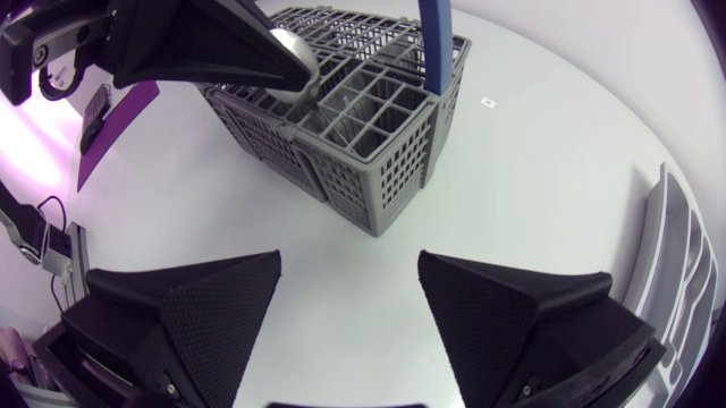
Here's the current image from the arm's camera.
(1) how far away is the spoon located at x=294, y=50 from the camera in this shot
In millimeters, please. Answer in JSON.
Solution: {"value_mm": 99}
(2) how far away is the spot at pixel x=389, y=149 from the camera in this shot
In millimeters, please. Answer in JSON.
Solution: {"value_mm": 123}
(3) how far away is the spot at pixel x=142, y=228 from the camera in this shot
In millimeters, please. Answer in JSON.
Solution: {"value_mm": 272}
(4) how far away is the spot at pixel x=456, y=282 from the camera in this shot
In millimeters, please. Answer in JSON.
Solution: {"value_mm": 73}
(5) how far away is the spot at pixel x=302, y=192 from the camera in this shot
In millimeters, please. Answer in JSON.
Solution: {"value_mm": 259}
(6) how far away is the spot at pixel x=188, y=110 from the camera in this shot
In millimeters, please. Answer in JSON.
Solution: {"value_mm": 376}
